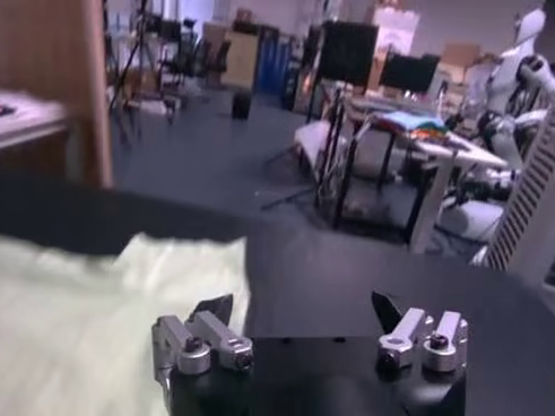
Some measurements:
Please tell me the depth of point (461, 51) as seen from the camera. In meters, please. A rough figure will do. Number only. 5.9
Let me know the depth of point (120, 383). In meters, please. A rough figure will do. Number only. 0.3
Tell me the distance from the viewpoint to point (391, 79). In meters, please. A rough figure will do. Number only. 3.7
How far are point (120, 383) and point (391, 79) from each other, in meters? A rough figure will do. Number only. 3.9
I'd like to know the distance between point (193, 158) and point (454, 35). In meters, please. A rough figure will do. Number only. 5.2
